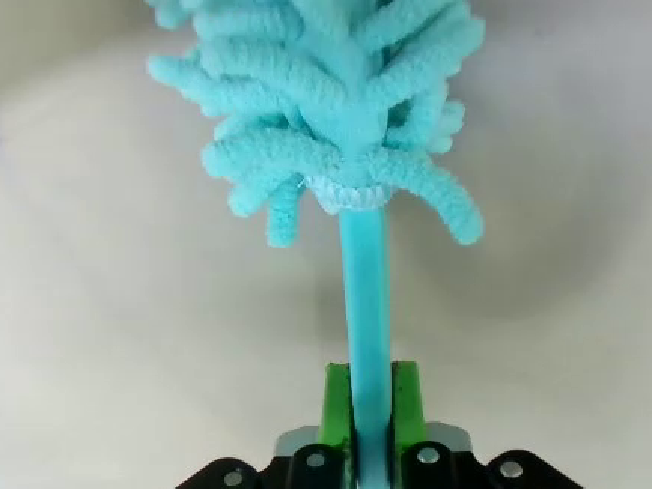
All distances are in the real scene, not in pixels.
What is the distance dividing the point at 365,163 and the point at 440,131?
0.019m

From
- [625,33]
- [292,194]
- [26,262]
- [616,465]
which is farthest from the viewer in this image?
[26,262]

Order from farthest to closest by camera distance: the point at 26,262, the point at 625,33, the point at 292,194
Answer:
the point at 26,262 > the point at 625,33 > the point at 292,194

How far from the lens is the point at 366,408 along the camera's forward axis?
4.82 inches

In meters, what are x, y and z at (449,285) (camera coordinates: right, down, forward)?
(0.045, 0.015, 0.195)

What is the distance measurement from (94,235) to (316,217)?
0.099 metres

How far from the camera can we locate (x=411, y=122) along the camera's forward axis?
10.7cm

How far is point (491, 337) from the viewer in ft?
0.651

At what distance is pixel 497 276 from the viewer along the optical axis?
19.0 centimetres

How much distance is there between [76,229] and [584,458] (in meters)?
0.246

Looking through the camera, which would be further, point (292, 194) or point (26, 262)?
point (26, 262)

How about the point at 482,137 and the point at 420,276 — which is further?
the point at 420,276

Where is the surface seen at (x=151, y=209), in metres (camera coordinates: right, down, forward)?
(-0.070, -0.014, 0.208)

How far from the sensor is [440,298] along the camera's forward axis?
197 millimetres

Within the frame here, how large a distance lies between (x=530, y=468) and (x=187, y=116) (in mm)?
161

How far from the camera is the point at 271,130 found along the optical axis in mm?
109

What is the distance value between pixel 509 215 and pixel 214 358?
0.135 metres

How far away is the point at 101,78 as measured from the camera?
0.635 ft

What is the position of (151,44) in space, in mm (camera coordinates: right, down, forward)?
(-65, -74, 185)

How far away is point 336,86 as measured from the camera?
10.0 centimetres

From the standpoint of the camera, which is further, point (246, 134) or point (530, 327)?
point (530, 327)

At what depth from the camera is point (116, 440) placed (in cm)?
26.2

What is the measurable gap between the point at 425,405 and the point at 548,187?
10.1 cm
